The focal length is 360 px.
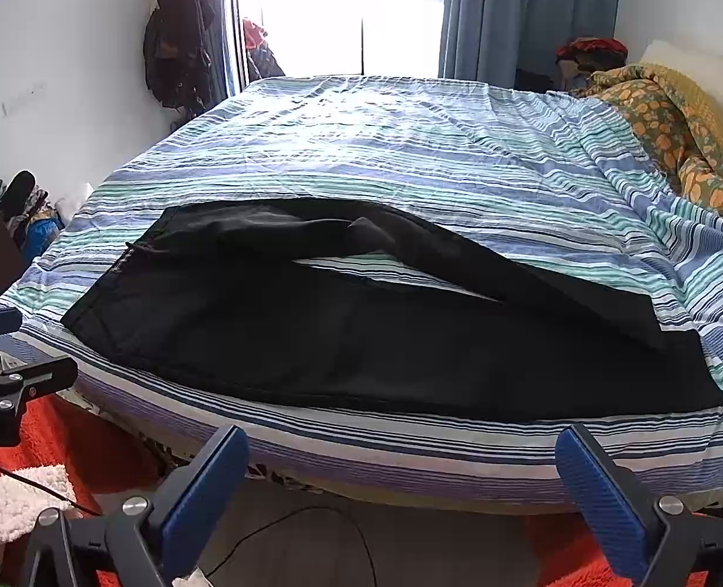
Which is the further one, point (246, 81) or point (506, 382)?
point (246, 81)

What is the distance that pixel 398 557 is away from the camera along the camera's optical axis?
1.987ft

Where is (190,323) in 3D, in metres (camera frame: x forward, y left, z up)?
(0.430, 0.222, -0.035)

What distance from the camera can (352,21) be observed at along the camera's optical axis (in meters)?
2.320

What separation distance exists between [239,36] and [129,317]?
319.4cm

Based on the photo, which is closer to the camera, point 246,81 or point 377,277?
point 377,277

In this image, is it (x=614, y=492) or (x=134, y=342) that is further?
(x=134, y=342)

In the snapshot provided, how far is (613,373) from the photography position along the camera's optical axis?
1.071 ft

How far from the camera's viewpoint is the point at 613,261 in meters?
0.500

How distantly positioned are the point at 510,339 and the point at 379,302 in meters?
0.164

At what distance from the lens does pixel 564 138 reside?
92.6cm

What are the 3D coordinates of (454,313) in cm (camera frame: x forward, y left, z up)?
(42.3, -11.2, -2.4)

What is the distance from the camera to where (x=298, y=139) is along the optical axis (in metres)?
0.950

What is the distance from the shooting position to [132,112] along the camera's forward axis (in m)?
2.011

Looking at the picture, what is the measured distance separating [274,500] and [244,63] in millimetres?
3385

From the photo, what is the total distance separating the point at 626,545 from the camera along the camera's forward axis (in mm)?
50

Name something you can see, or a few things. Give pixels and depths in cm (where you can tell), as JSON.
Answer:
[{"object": "black cable", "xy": [371, 565]}, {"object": "yellow flowered blanket", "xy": [683, 135], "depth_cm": 64.9}]

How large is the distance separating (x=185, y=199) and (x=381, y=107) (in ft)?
2.604
